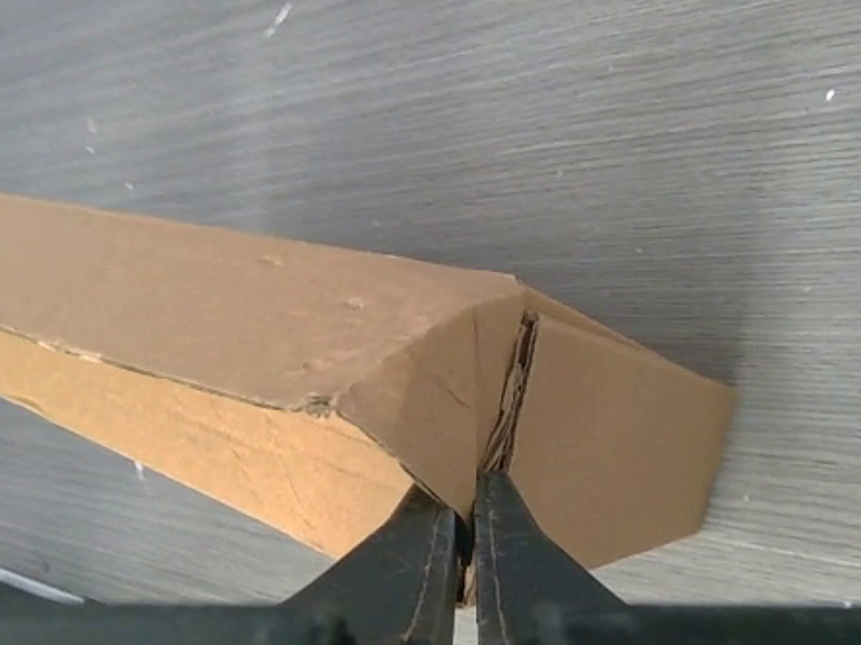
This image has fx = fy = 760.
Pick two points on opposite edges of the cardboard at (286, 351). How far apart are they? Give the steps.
True size ≈ 6.6 cm
Edges: (260, 518), (304, 244)
Apparent size = √((304 - 260)² + (518 - 244)²) = 278 px
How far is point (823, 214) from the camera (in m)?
0.28
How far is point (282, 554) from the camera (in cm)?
43.1
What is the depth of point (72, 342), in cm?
14.1
